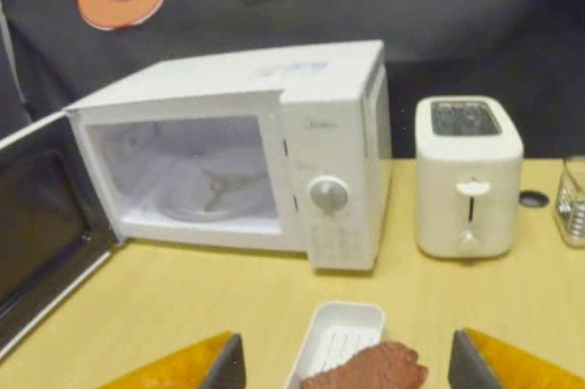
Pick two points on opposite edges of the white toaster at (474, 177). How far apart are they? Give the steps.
Real size ~ 12.3 cm
Endpoints: (415, 177), (520, 177)
Size in pixels = 520 - 415 = 105 px
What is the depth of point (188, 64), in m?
0.678
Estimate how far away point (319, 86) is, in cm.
42.9
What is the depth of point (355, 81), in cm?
43.1
